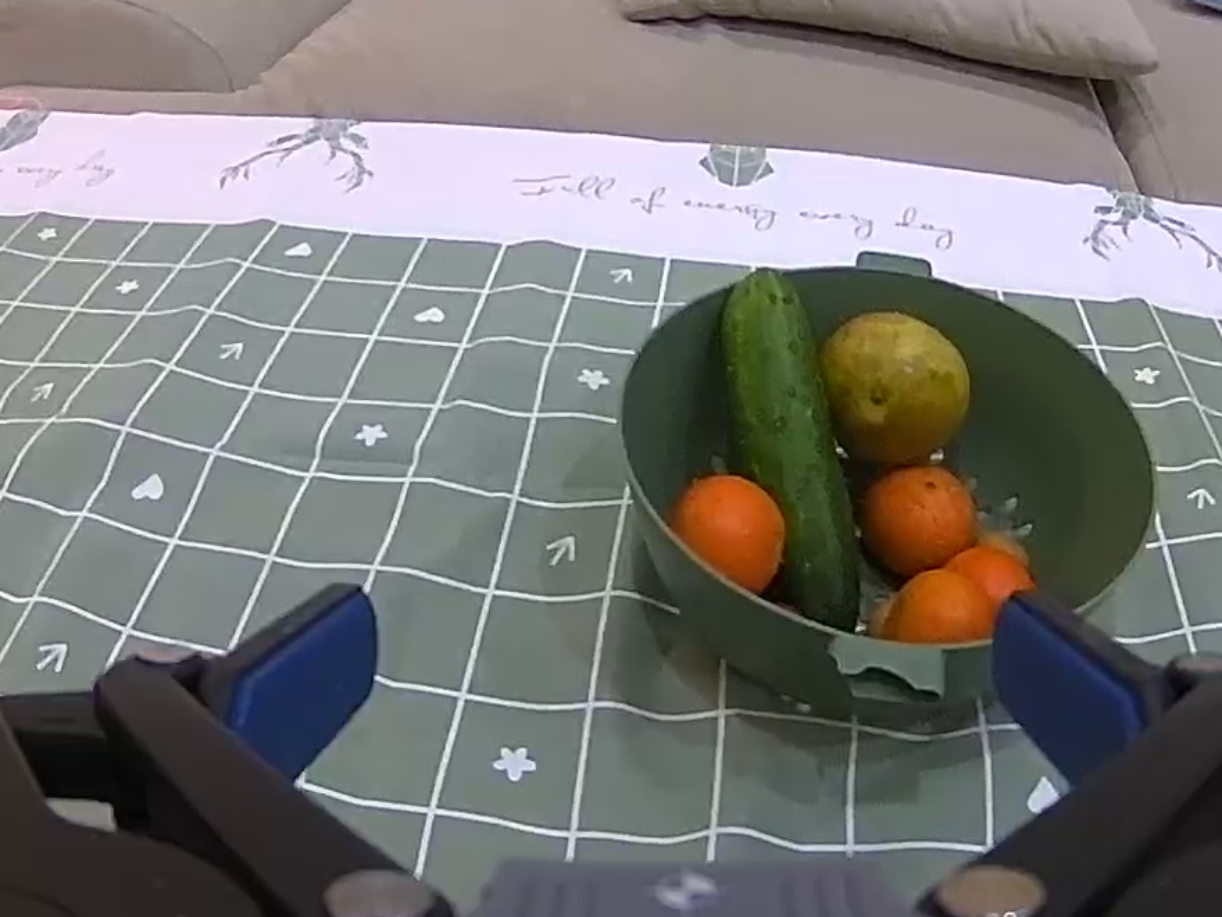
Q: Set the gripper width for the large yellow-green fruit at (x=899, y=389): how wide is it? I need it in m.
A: 0.055 m
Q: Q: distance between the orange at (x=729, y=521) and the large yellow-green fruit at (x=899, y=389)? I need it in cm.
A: 8.8 cm
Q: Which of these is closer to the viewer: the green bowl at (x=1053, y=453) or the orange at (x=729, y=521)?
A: The orange
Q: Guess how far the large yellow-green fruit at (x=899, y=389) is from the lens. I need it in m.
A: 0.385 m
